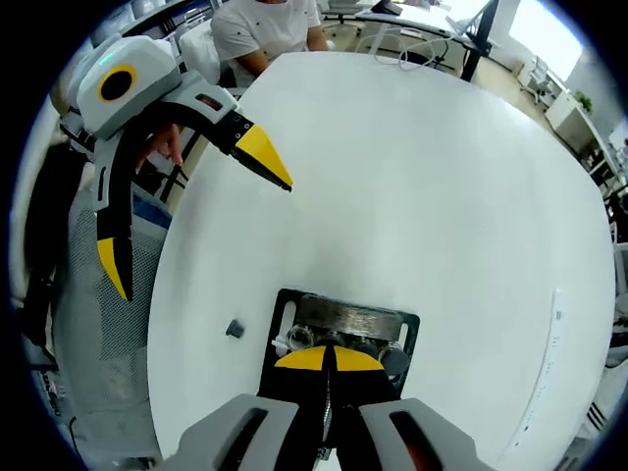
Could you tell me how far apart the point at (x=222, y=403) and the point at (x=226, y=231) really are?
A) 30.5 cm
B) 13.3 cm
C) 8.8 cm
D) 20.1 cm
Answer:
D
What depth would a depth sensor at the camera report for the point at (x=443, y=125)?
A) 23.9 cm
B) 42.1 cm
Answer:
A
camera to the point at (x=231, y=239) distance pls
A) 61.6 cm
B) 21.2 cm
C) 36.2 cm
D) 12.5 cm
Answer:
B
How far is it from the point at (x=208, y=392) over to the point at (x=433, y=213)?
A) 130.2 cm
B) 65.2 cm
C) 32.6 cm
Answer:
C
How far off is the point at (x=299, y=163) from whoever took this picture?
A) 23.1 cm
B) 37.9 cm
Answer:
A
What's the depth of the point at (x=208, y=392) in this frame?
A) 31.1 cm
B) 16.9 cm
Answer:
B
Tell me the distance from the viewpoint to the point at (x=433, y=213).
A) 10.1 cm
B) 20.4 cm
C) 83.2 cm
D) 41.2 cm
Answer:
B
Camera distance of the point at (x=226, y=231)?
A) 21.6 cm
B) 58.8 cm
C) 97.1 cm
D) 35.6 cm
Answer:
A
